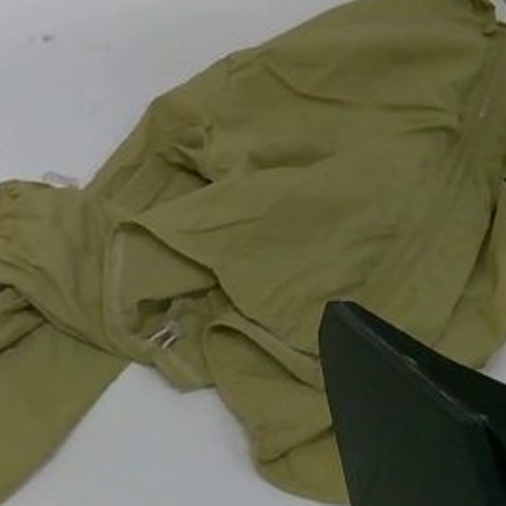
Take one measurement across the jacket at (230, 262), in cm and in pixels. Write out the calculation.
Real size ≈ 30.8 cm
Endpoints: (145, 112), (338, 454)
Size in the image = √((338 − 145)² + (454 − 112)²) = 393 px
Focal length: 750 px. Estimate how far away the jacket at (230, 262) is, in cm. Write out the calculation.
Depth = focal length × real size ÷ size in the image = 750 × 30.8 ÷ 393 = 58.8 cm
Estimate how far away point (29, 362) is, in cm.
50.4
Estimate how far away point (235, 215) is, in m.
0.55
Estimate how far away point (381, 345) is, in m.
0.11
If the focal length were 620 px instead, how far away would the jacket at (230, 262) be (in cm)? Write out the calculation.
Depth = focal length × real size ÷ size in the image = 620 × 30.8 ÷ 393 = 48.6 cm
